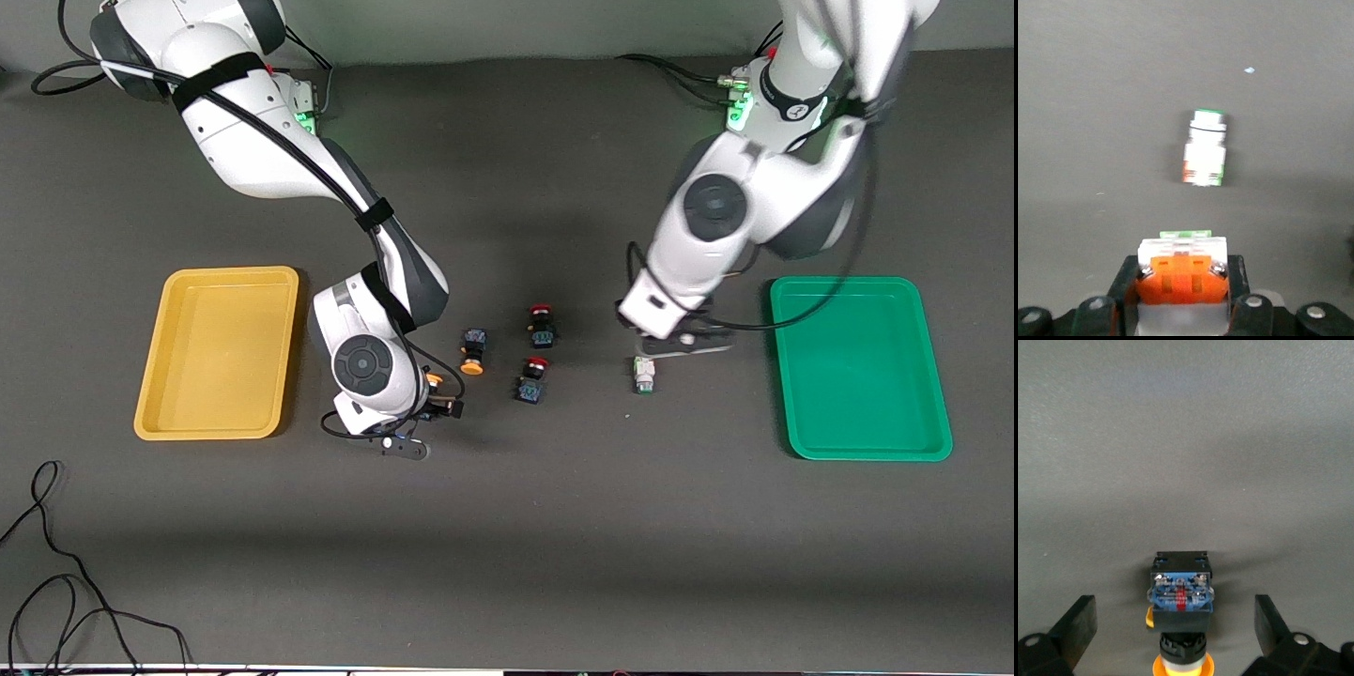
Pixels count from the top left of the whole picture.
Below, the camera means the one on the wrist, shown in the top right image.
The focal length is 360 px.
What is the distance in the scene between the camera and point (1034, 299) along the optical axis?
1.199ft

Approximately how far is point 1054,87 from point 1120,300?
241mm

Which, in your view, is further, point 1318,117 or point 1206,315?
point 1318,117

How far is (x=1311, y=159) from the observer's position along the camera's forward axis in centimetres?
31.8

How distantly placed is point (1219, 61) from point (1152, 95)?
65 mm

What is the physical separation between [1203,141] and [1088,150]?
0.363 ft

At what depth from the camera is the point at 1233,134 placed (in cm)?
31.7

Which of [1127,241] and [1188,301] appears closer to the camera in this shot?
[1188,301]

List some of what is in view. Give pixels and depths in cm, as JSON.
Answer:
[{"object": "orange-faced white button", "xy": [1182, 279], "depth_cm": 14.5}]

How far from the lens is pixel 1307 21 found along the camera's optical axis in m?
0.291

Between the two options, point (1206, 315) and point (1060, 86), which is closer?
point (1206, 315)

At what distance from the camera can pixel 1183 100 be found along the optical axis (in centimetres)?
31.3

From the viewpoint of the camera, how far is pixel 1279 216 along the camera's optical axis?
1.088ft

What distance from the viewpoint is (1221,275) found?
14.7 cm

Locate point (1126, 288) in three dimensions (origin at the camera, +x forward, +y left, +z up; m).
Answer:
(0.134, 0.022, -0.045)

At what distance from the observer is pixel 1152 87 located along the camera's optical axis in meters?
0.311

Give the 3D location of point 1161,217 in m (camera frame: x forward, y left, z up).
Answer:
(0.339, 0.023, -0.046)
